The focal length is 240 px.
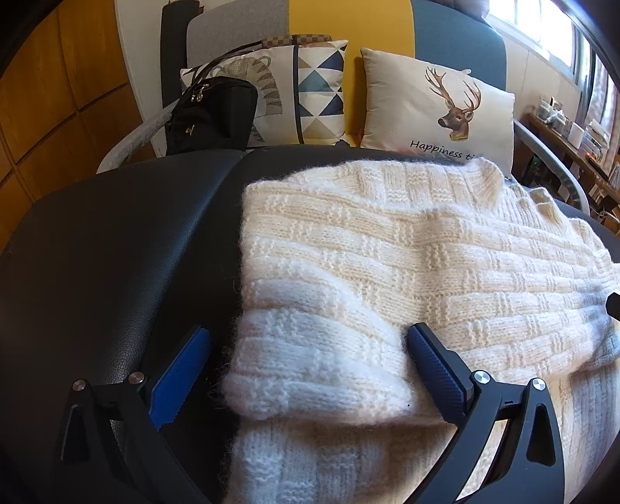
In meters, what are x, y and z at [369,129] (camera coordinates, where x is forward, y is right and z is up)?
(0.549, 0.168, 0.341)

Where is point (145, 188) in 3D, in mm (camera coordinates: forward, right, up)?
(224, -186, 82)

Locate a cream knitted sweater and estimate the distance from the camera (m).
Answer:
[407,248], 0.126 m

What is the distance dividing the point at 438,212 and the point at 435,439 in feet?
0.410

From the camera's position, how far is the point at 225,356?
0.117 m

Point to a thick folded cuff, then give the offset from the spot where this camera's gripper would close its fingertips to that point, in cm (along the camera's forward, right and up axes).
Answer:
(310, 365), offset (-5.0, 0.2, -0.3)

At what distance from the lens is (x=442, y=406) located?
65 mm

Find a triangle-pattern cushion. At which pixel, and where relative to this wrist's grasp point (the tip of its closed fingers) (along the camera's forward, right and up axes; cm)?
(310, 88), offset (34.6, 1.2, 44.9)

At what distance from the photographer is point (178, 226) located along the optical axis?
0.181 meters

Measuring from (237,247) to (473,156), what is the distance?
2.231ft

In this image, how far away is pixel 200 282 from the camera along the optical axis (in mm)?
150

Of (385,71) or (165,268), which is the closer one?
(165,268)

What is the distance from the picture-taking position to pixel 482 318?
0.097 metres

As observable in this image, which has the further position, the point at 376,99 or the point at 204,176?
the point at 376,99

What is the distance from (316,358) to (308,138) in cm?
60.3

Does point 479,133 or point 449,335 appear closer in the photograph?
point 449,335

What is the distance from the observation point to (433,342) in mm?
84

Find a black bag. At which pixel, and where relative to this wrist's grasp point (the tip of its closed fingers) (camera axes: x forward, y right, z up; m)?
(209, 116), offset (0.335, -0.229, 0.377)

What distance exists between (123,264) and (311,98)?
54.7cm

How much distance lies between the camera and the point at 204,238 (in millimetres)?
174

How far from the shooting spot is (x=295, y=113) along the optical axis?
51.9 centimetres
